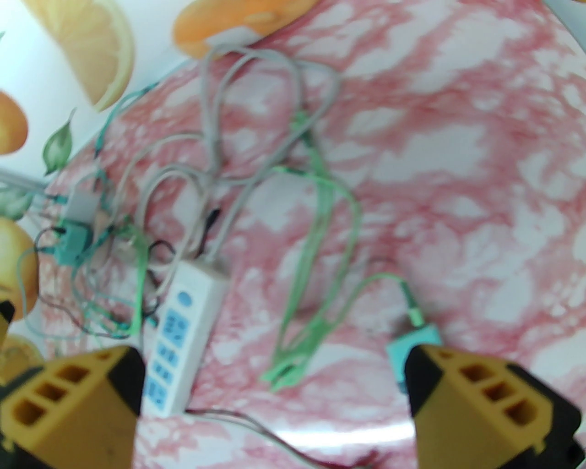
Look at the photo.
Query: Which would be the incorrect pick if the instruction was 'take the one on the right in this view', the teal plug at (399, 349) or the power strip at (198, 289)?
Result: The power strip.
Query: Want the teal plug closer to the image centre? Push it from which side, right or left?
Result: Right.
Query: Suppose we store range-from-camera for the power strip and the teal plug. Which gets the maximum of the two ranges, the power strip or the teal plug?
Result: The power strip.
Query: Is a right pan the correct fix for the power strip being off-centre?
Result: No.
